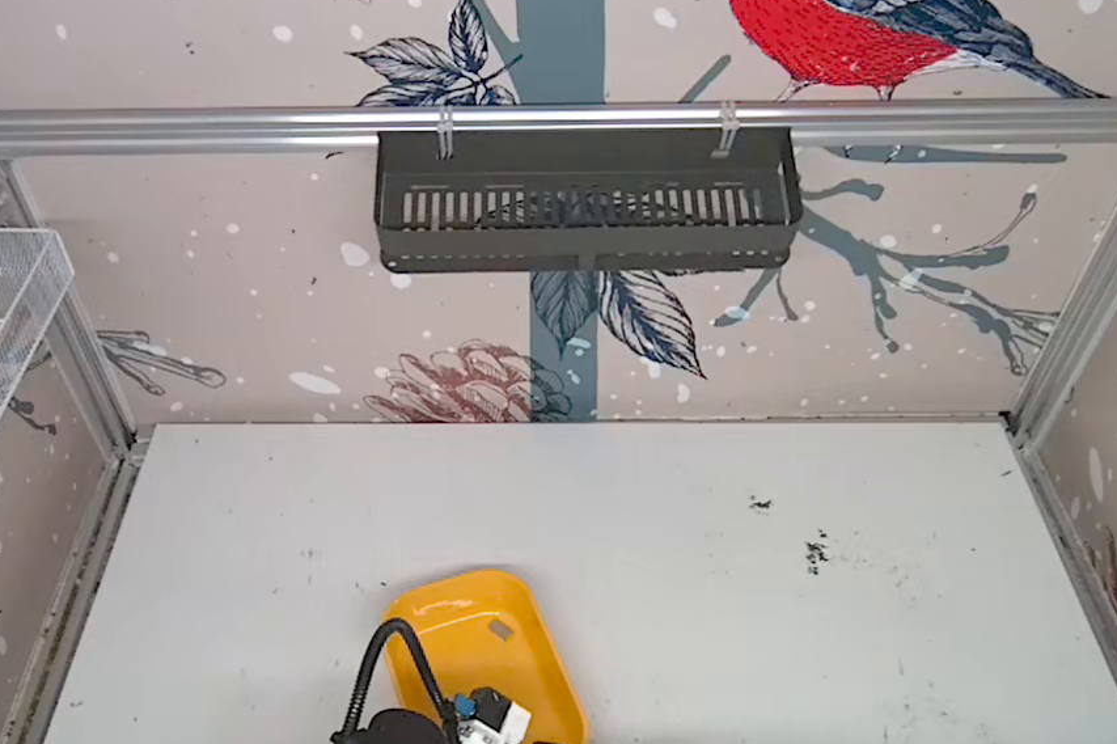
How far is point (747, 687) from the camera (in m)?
0.99
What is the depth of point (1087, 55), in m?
0.91
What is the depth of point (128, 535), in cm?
115.0
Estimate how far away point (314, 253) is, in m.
1.09
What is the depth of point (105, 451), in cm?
126.6
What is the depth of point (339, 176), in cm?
102.0
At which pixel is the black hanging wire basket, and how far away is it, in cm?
(583, 201), 105.8 cm
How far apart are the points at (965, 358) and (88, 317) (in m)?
1.08
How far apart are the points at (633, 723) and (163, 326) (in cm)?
73.6
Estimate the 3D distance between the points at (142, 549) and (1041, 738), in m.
1.00
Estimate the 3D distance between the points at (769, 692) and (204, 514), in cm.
69.4
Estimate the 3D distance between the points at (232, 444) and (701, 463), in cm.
60.4
